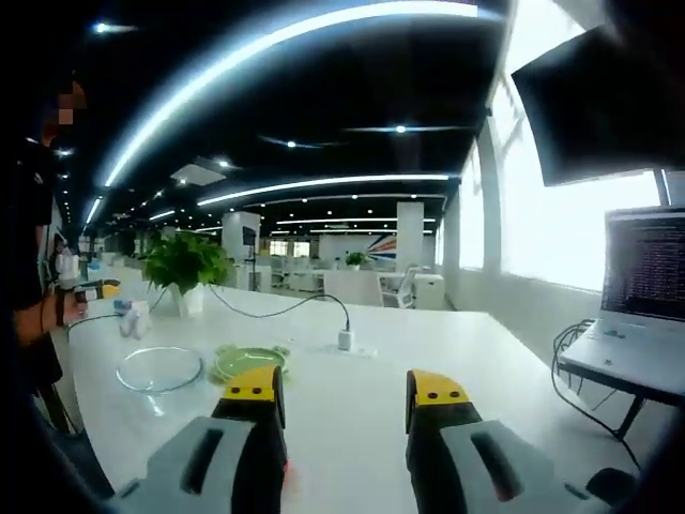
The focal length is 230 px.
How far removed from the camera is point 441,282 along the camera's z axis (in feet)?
9.39

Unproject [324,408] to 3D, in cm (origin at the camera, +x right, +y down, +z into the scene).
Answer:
(-4.7, 22.8, 30.6)

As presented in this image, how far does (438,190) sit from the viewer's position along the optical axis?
4670mm

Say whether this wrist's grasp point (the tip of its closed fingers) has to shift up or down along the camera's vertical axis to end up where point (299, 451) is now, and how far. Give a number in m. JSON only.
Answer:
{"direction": "down", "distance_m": 0.174}

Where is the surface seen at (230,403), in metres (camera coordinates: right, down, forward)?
(-0.050, 0.055, 0.068)

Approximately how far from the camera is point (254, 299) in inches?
46.05

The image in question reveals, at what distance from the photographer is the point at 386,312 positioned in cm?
104.8

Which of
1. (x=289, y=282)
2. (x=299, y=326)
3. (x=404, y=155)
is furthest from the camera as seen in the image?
(x=289, y=282)

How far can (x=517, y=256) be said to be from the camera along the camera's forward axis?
143.0 cm

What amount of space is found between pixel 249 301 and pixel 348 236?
4.07 meters

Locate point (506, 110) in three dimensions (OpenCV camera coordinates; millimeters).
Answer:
(1295, -1311, 1272)

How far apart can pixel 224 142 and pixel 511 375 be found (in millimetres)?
4216

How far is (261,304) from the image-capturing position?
104.4 centimetres

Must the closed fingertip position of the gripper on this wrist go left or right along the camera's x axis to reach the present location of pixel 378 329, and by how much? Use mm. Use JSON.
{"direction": "right", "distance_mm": 71}

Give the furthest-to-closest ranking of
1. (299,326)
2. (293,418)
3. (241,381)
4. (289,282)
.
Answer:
(289,282) > (299,326) > (293,418) > (241,381)

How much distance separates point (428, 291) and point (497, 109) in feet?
7.66

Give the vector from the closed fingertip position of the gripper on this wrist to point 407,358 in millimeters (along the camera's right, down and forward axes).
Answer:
(119, 178, 395)

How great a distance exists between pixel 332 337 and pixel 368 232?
178.97 inches

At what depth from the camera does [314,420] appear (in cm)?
27.3

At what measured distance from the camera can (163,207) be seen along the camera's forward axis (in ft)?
14.41

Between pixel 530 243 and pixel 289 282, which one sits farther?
pixel 289 282

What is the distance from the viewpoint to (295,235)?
5102 mm

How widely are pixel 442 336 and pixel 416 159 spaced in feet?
11.63

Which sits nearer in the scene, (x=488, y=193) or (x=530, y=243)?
(x=530, y=243)

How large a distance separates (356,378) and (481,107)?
288.6 centimetres

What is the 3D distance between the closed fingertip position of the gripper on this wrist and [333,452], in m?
0.20
